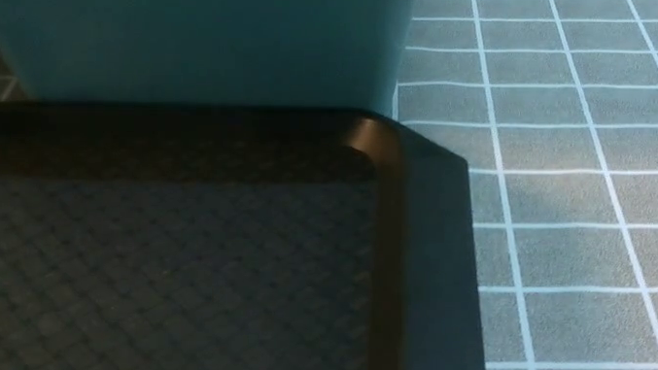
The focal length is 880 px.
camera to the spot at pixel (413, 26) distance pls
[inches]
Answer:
20.2
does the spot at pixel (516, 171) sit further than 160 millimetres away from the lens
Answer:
Yes
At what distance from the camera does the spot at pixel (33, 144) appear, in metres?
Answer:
0.414
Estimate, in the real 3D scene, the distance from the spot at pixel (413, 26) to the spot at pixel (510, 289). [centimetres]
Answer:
22.6
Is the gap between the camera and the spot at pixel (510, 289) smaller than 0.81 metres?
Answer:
Yes
